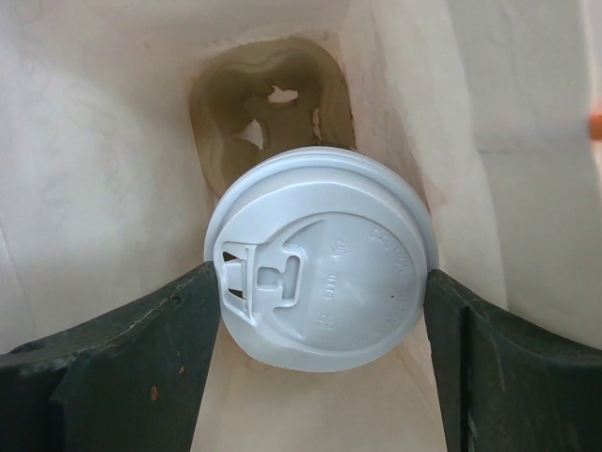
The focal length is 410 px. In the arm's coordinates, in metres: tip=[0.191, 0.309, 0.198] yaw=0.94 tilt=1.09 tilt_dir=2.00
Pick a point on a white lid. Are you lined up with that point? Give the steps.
White lid: pixel (321, 245)
Where the gripper would land if lowered straight down: (322, 272)
Gap right in the image ≈ -0.010 m
Gap up in the image ≈ 0.011 m
Image right, in the arm's axes = (cos(yaw), sin(yaw)) = (cos(0.94), sin(0.94)) = (0.590, 0.808)
Image up, in the arm's axes = (-sin(yaw), cos(yaw)) = (-0.808, 0.590)
Move = gap right * image right + gap up * image up = -0.010 * (0.590, 0.808) + 0.011 * (-0.808, 0.590) = (-0.015, -0.002) m
Goal = tip + move = (0.191, 0.309) + (-0.015, -0.002) = (0.176, 0.307) m
Distance to move = sqrt((-0.015)^2 + (-0.002)^2) = 0.015 m
Lined up (within 0.02 m)? 0.015 < 0.02, so yes
